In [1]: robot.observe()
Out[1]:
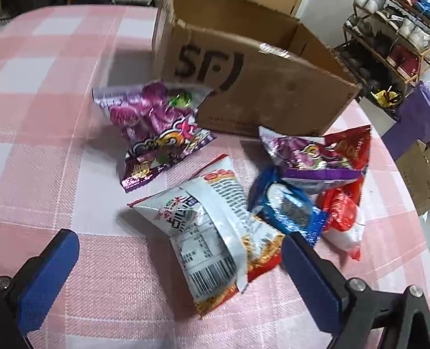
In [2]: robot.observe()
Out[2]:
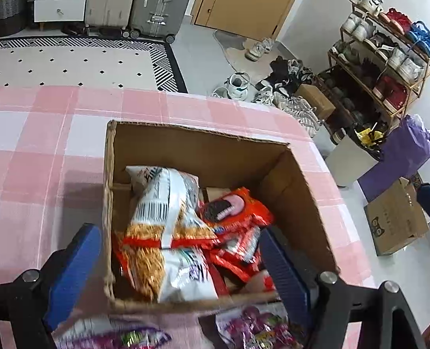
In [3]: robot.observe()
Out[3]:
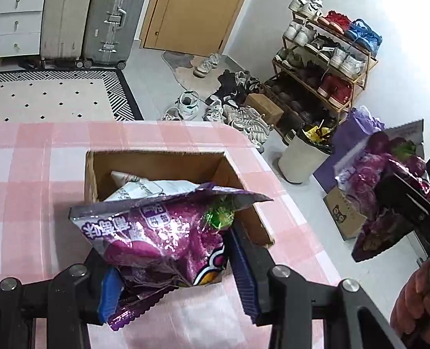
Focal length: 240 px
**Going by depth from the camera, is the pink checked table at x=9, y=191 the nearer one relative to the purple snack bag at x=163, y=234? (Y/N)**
N

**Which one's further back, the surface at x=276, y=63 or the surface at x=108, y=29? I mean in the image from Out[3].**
The surface at x=276, y=63

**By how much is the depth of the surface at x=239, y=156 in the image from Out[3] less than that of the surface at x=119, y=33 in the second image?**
103.2 centimetres

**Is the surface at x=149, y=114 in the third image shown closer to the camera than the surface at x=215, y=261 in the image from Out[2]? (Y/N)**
N

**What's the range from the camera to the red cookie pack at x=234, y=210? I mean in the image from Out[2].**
27.6 centimetres

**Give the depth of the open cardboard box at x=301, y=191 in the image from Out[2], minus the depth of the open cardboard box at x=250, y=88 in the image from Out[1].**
5.4 centimetres

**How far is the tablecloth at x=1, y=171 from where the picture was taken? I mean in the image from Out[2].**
22.6 centimetres

